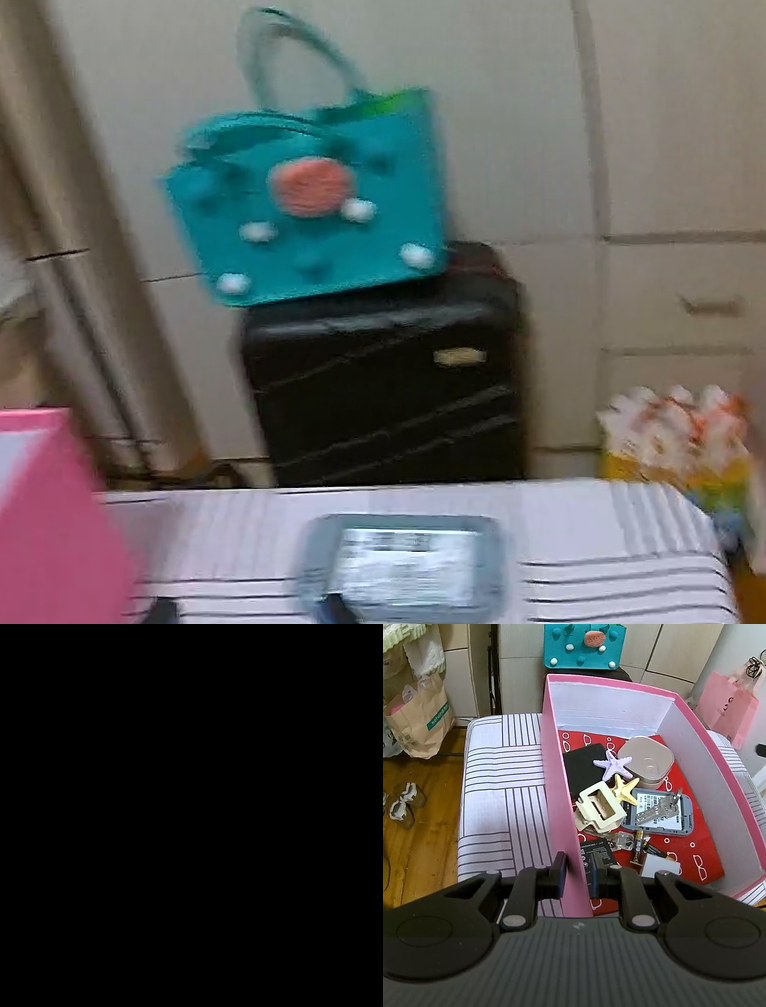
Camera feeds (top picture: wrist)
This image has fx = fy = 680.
In this picture, how far from the camera is the striped cushion at (604, 558)?
(A) 8.8 centimetres
(B) 30.3 centimetres
(C) 16.3 centimetres
=> B
Where along the depth axis is the spot at (87, 384), counting from the camera?
(A) 133.8 centimetres
(B) 70.2 centimetres
=> A
Tell me how far into the scene the spot at (437, 501) sits, measured from the camera.
(A) 141.5 centimetres
(B) 34.6 centimetres
(C) 70.0 centimetres
=> B
How far off is the spot at (106, 271) from whoever took this picture?
(A) 52.9 centimetres
(B) 122.0 centimetres
(C) 80.3 centimetres
=> B
Which is closest to the camera between the spot at (313, 214) and the spot at (192, 123)?
(A) the spot at (192, 123)
(B) the spot at (313, 214)
=> B
Next: the spot at (450, 502) or the spot at (141, 386), which is closer to the camera?
(A) the spot at (450, 502)
(B) the spot at (141, 386)
=> A
How far is the striped cushion at (604, 558) from the spot at (141, 386)?
(A) 116.6 centimetres
(B) 55.1 centimetres
=> A
